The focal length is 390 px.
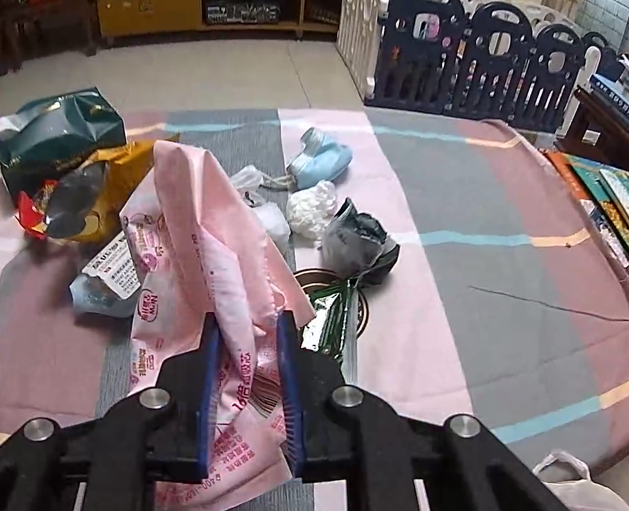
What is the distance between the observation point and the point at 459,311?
1.107ft

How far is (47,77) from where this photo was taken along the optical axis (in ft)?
5.247

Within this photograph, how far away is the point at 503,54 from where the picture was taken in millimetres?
1422

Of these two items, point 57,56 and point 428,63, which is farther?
point 57,56

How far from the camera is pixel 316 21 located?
2.042m

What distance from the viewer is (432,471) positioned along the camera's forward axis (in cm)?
7.1

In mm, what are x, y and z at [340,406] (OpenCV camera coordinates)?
(6, 32, 79)

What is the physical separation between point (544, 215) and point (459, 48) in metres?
1.291

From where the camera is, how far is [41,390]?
0.227 metres

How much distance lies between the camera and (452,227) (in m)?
0.410

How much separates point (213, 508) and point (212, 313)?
0.239ft

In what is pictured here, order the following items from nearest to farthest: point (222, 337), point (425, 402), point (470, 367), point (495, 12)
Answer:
point (222, 337) < point (425, 402) < point (470, 367) < point (495, 12)

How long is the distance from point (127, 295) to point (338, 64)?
6.583ft

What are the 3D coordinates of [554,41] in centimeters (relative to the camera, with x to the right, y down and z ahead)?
(118.7, -95.1, 135.4)

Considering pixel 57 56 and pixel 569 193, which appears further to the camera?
pixel 57 56

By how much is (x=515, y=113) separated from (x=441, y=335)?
1.795 m

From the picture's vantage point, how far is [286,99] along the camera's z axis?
62.05 inches

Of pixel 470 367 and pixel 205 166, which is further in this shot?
pixel 470 367

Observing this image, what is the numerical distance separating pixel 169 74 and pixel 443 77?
1307 mm

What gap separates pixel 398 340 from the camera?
311 mm

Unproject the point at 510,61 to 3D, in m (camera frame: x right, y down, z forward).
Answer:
(0.936, -0.848, 1.446)

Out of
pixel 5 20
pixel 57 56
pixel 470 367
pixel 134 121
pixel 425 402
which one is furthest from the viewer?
pixel 57 56

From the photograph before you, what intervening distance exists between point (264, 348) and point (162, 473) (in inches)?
2.22
